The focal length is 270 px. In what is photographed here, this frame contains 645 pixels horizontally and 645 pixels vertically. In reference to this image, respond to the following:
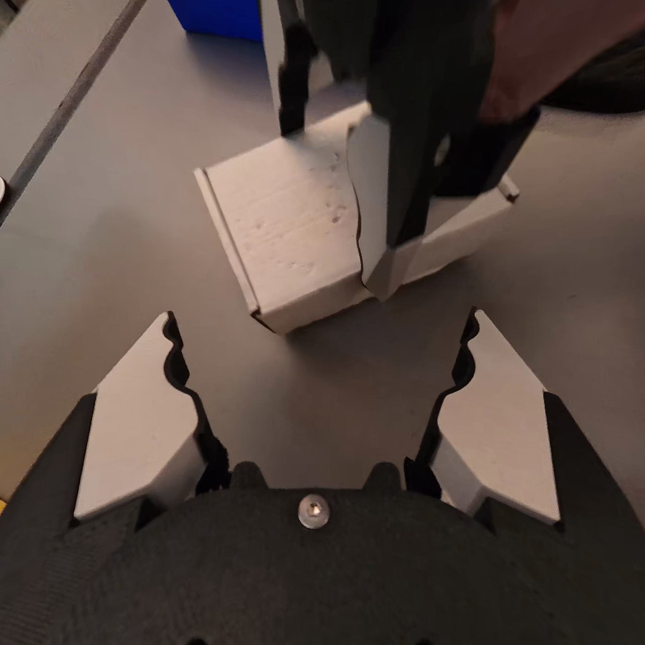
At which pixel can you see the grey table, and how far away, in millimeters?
[104,244], 244 millimeters

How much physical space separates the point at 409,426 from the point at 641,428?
0.453 ft

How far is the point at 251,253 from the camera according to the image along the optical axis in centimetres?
15.0

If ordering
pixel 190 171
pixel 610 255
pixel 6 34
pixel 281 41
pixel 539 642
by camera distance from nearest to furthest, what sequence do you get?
pixel 539 642
pixel 281 41
pixel 610 255
pixel 190 171
pixel 6 34

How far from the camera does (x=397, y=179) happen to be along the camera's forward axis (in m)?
0.07

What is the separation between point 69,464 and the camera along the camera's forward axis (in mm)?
62

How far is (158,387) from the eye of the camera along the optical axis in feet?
0.27

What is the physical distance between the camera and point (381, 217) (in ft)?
0.30

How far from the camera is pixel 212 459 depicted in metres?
0.19

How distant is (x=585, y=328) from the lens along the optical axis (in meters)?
0.18

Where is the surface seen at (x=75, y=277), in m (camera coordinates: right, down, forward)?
(-0.218, -0.040, 0.239)

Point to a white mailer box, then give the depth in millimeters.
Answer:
(286,223), 153 millimeters

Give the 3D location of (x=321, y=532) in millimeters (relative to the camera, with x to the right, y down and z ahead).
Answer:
(0, 37, 48)

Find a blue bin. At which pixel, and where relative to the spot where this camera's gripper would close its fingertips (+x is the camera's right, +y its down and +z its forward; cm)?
[223, 17], offset (-10.0, -29.7, 12.4)

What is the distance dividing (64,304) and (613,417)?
41.5cm

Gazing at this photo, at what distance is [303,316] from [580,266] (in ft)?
0.67

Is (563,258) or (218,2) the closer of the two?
(563,258)

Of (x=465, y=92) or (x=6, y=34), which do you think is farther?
(x=6, y=34)

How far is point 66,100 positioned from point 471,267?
45.4 cm

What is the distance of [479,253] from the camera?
0.21m
